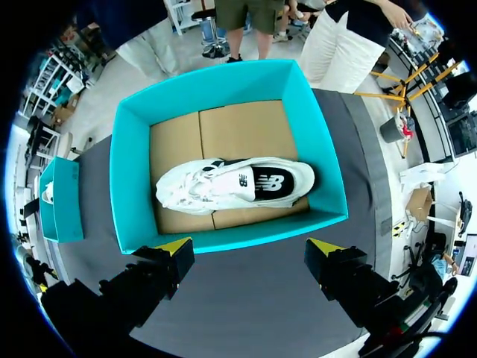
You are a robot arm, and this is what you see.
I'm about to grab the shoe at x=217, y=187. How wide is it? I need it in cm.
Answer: 7.0 cm.
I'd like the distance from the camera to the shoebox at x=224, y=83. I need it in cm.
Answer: 26.4 cm.
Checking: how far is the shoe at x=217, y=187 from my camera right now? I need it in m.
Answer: 0.236 m.
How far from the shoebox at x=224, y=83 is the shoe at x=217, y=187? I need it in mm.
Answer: 208 mm.
